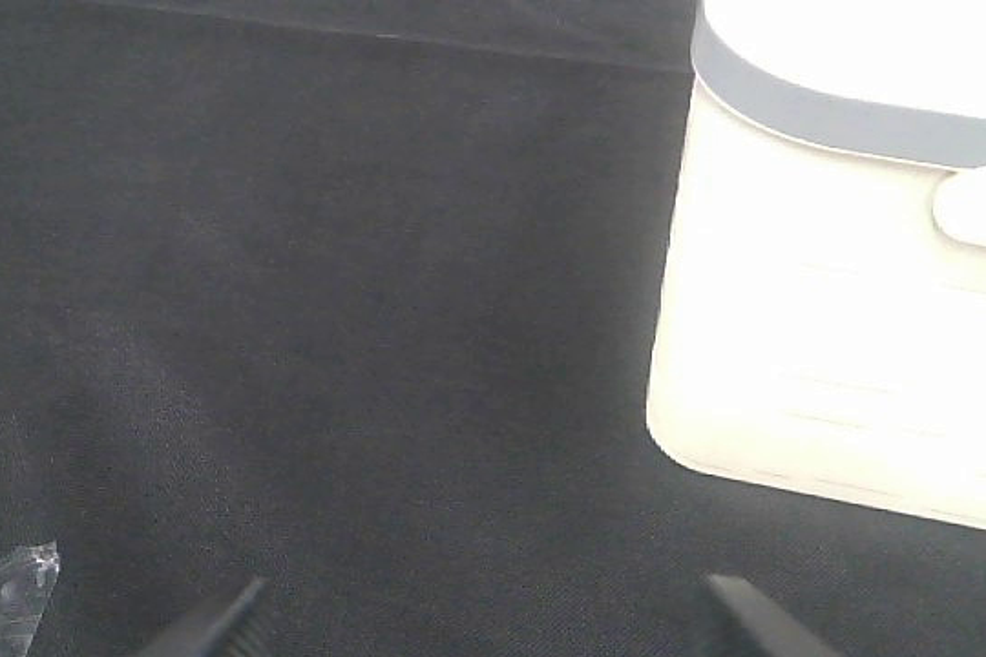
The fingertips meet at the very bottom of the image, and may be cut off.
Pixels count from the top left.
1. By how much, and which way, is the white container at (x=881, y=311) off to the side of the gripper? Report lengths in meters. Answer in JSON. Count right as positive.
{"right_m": 0.144}
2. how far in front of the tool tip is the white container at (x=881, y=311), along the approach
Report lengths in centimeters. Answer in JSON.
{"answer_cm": 20.7}
